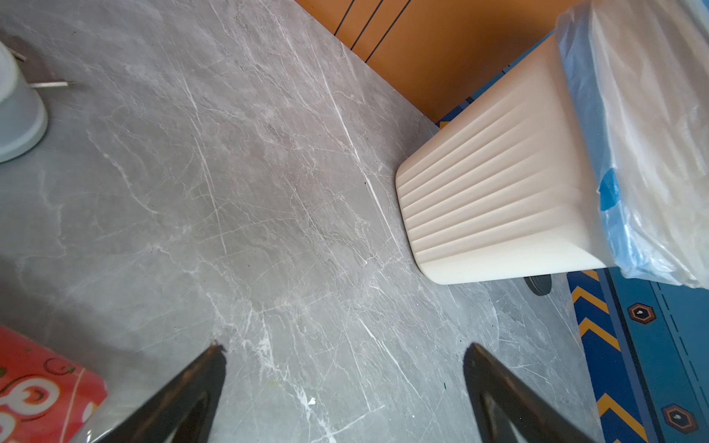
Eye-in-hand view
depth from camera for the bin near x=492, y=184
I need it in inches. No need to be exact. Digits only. 11
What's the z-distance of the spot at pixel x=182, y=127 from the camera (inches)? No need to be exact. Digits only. 10
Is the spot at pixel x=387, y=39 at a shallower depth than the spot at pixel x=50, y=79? No.
